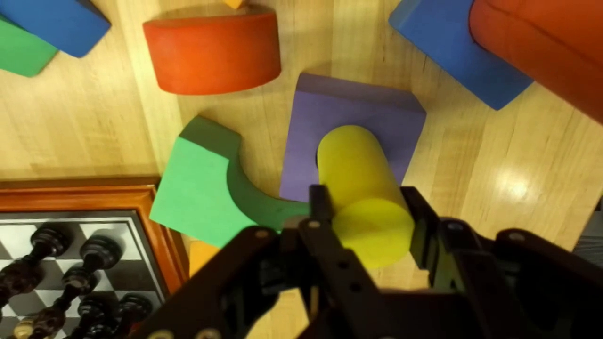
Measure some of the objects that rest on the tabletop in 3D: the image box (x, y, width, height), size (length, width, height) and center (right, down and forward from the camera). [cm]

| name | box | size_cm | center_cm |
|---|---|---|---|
| orange block | [143, 11, 138, 84] | [6.9, 3.8, 4.1] | [-4.9, -7.0, 20.3] |

